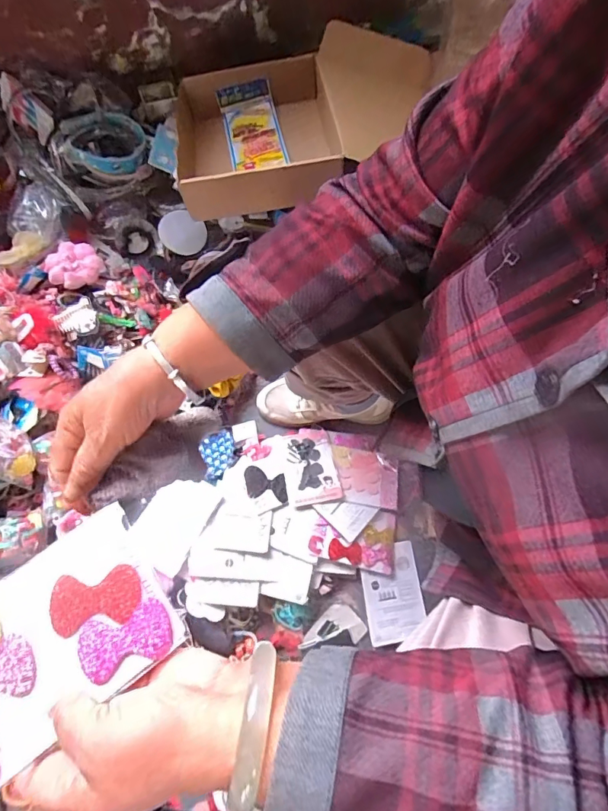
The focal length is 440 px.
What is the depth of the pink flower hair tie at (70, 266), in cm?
85.5
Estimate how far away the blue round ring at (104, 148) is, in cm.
88.3
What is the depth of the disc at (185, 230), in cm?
88.2
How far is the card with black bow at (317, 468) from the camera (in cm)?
75.7
